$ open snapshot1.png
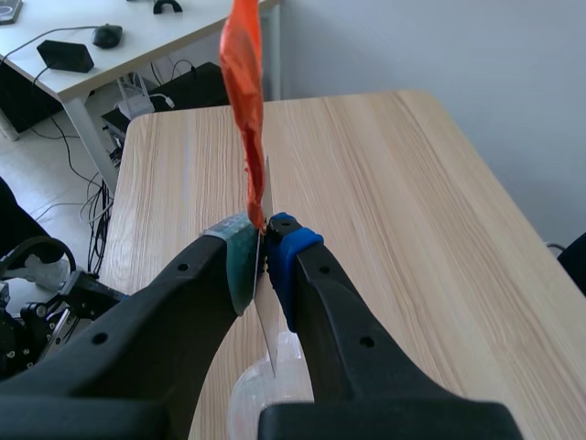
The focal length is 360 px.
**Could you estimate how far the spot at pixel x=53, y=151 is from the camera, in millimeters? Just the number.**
1723

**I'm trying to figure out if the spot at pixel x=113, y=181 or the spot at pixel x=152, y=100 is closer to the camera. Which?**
spot at pixel x=113, y=181

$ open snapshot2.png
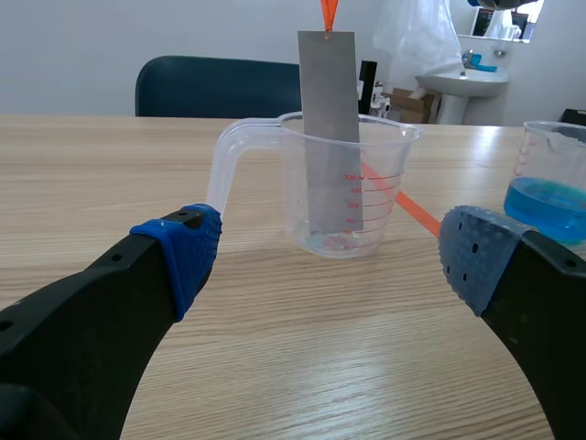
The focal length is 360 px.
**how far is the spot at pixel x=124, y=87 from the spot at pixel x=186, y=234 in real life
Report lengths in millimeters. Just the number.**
1340

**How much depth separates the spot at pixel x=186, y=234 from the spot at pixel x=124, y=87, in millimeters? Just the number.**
1120

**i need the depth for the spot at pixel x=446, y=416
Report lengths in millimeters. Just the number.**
156

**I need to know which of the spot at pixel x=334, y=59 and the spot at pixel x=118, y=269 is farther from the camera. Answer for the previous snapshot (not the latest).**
spot at pixel x=334, y=59

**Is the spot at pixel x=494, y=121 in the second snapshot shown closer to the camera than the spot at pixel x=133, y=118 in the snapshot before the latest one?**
No

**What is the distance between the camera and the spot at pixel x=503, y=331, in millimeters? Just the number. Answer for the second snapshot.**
97

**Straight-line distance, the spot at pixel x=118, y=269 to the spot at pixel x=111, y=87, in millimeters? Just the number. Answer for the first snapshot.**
1981

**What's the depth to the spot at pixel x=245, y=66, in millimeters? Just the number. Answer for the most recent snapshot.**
732

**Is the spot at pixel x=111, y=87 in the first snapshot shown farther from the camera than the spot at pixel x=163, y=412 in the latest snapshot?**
Yes

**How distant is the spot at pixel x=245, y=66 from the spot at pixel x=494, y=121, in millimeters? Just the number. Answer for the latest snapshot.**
2240

